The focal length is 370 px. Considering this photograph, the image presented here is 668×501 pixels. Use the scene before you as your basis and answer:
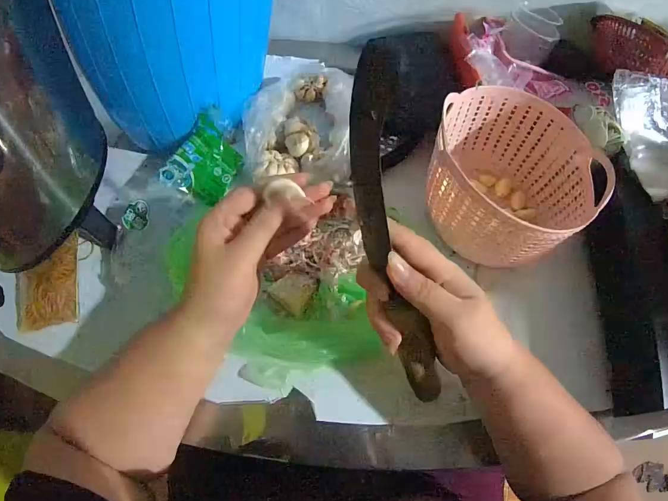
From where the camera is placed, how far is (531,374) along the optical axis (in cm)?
23.8

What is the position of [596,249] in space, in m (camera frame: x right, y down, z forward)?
(0.324, 0.001, 0.371)

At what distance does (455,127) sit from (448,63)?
12.5 centimetres

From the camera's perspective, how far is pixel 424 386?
0.941 feet

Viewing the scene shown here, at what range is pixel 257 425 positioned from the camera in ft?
1.01

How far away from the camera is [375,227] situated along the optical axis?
23.2 cm

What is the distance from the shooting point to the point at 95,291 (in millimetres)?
340

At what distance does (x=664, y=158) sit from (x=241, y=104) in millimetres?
550

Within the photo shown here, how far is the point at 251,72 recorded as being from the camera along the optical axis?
39.0cm

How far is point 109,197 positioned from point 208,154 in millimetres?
153

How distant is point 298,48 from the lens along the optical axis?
22.07 inches

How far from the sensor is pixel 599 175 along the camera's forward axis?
304mm

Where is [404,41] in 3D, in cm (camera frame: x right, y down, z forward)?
(9.5, -30.4, 46.5)

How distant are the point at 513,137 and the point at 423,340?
0.948 feet

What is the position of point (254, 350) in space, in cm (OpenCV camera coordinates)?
(-7.8, 9.6, 34.1)

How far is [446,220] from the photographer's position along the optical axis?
1.160 ft

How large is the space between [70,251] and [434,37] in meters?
0.55
